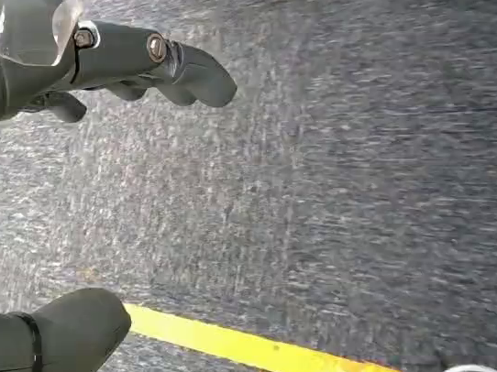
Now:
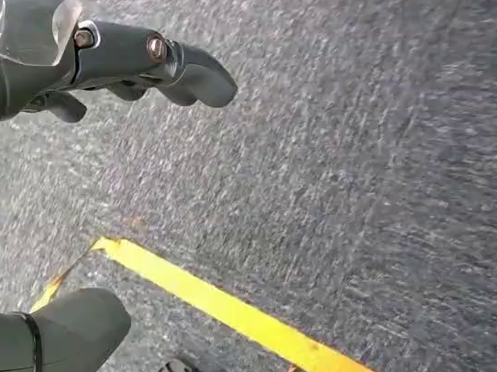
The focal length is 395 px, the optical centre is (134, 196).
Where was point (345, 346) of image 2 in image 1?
[301, 338]
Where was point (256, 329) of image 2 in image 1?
[221, 346]
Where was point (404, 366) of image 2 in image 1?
[353, 342]
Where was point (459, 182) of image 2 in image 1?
[350, 170]
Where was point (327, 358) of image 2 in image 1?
[289, 354]
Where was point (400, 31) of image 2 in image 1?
[272, 59]
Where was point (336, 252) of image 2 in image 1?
[271, 254]
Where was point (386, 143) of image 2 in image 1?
[286, 150]
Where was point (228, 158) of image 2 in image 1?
[160, 193]
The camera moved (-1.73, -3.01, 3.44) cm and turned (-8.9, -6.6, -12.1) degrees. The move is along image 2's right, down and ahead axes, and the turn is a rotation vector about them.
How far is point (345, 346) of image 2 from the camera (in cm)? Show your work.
Match in image 1: (301, 338)
Lens distortion: small
Corrected for the turn = (301, 338) rotated by (8.9, 6.6, 12.1) degrees = (319, 314)
Shift in y = 314 − 346 = -32 px
Pixels from centre = 314 − 196 = 118 px
Depth = (focal length × move down − pixels from centre × move ahead) ÷ shift = (395 × (-3.01) − 118 × 3.44) ÷ (-32) = (-1188.95 − 405.92) ÷ (-32) = -1594.87 ÷ (-32) = 49.8 cm
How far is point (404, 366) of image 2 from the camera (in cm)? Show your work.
Match in image 1: (353, 342)
Lens distortion: too large to triangulate
Depth ≈ 45.2 cm
